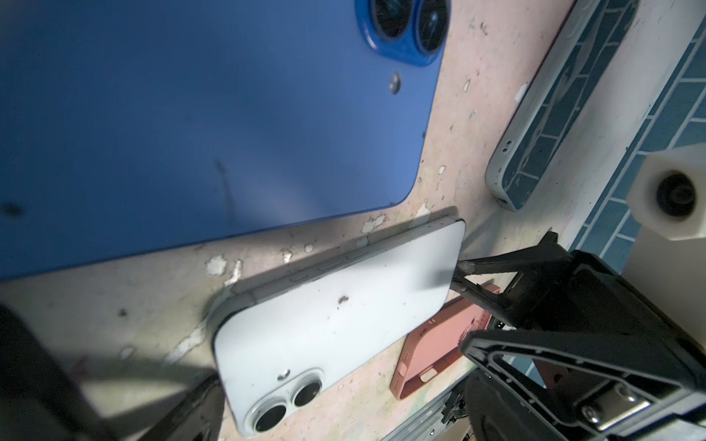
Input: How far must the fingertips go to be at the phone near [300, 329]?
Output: 25 mm
